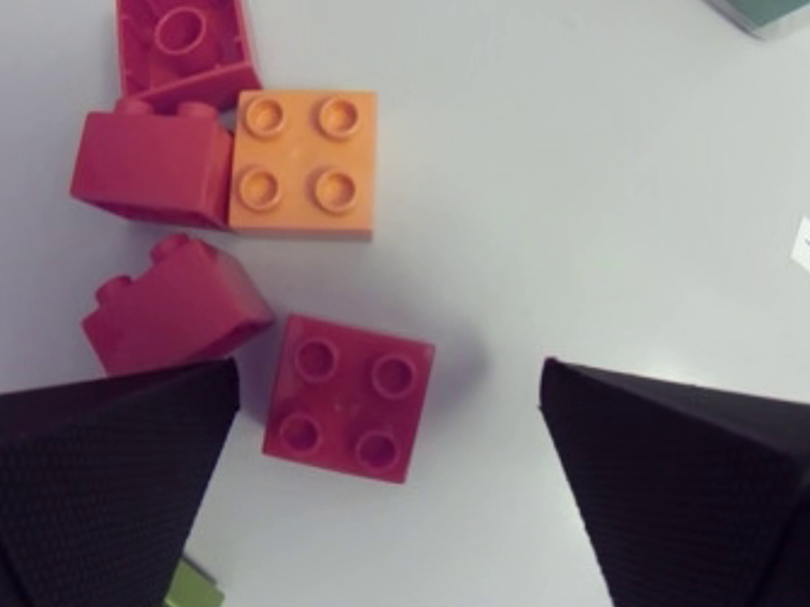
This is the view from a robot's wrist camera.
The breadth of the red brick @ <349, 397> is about three centimetres.
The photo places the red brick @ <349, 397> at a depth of eleven centimetres.
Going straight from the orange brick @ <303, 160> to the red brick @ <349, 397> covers five centimetres.
